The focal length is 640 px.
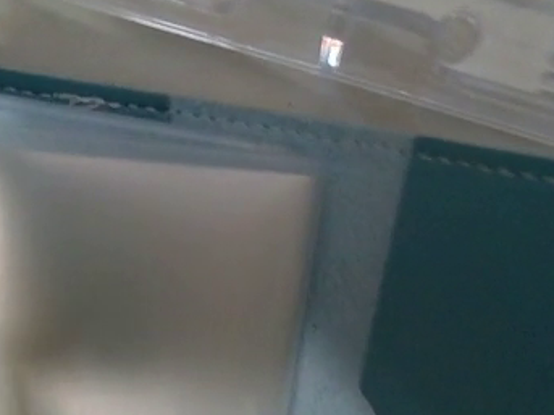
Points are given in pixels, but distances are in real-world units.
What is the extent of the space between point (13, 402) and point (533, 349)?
84 mm

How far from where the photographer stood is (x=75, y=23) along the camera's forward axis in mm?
112

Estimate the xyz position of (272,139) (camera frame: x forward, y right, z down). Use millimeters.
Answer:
(107, -1, -11)

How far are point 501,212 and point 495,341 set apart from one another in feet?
0.066

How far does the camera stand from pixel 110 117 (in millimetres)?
102

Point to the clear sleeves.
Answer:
(125, 299)

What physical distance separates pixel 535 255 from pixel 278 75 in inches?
1.99

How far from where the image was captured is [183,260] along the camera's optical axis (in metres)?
0.099

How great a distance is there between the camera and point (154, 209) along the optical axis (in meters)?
0.097

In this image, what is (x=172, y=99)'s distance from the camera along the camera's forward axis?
4.40 inches

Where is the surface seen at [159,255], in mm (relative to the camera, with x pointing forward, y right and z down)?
(98, -18, 8)

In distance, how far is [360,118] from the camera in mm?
110

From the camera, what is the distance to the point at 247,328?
10.2 centimetres

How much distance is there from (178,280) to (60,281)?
0.019 m

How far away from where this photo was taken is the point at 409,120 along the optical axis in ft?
0.360
